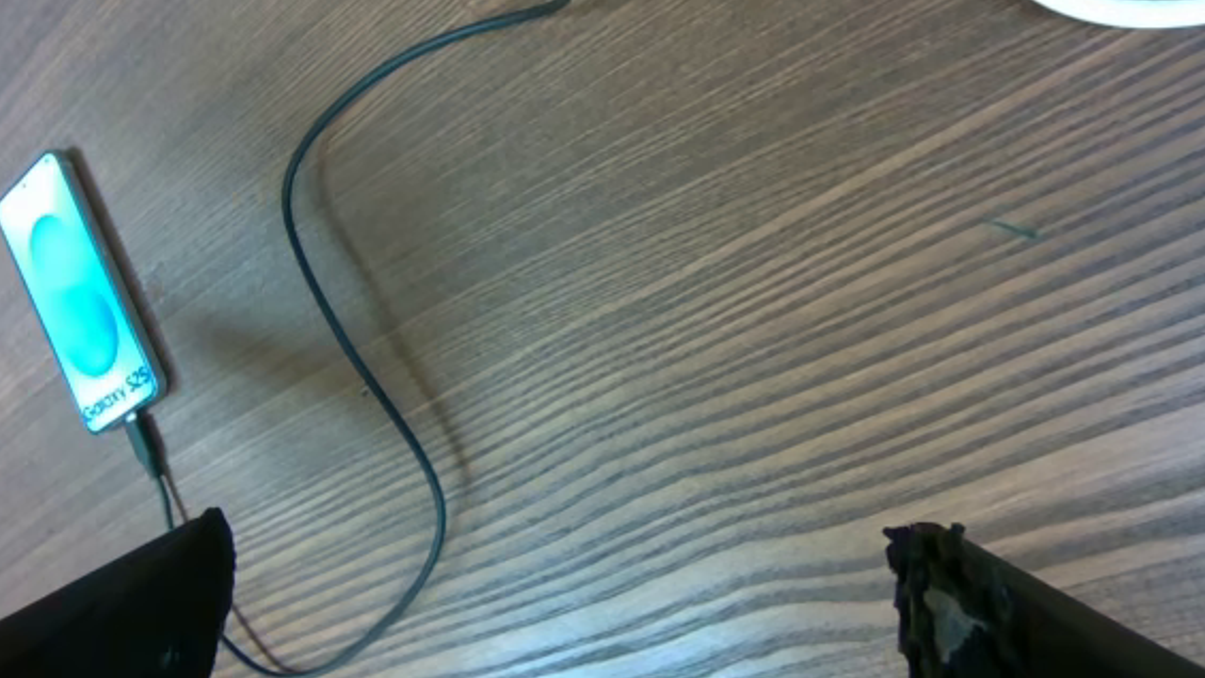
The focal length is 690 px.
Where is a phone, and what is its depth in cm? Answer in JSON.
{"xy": [92, 327], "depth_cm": 36.9}
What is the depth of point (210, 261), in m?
0.343
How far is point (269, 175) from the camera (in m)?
0.323
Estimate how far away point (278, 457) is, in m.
0.339
